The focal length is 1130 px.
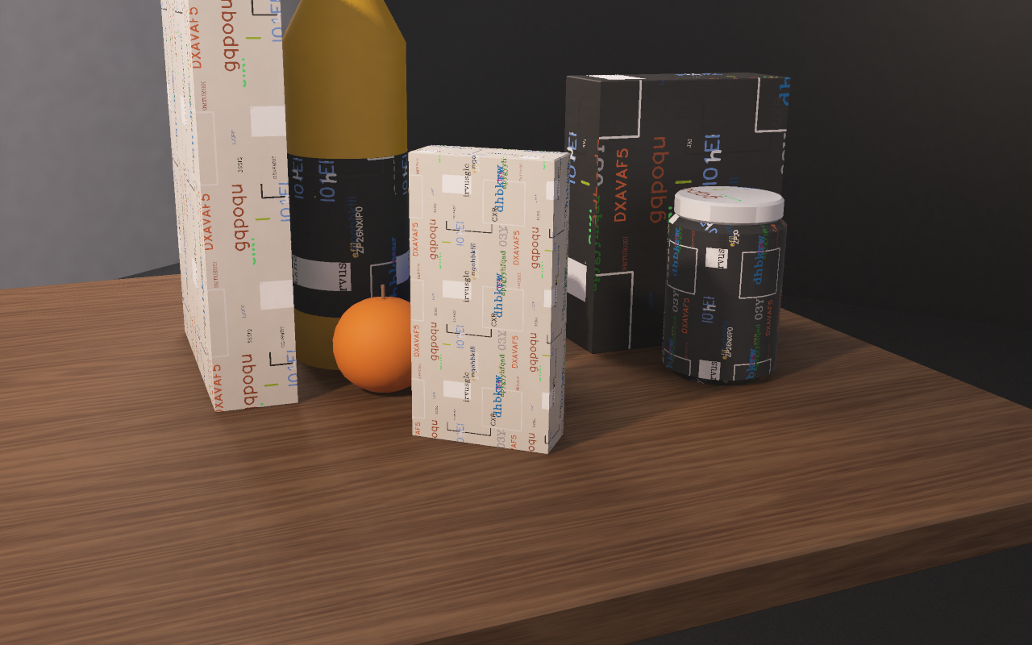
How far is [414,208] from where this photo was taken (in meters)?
0.665

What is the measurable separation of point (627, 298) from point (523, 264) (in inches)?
9.17

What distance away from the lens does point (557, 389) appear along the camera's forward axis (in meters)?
0.687

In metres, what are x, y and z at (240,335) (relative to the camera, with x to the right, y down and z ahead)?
(-0.179, 0.009, 0.733)

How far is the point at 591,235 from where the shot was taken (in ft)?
2.795

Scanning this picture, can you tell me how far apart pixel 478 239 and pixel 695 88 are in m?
0.275

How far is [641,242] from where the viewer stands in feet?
2.829

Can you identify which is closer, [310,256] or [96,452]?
[96,452]

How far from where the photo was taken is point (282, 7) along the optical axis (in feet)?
16.783

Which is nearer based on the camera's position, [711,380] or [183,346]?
[711,380]

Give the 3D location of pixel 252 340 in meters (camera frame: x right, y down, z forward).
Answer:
(-0.172, 0.012, 0.737)

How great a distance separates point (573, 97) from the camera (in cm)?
85.6

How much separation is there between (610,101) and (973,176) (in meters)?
3.515

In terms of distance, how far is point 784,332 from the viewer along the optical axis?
36.81 inches

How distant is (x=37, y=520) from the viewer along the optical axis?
590 millimetres

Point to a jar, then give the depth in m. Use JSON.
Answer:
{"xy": [724, 285], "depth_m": 0.780}

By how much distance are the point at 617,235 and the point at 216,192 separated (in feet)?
0.995

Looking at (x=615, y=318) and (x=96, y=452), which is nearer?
(x=96, y=452)
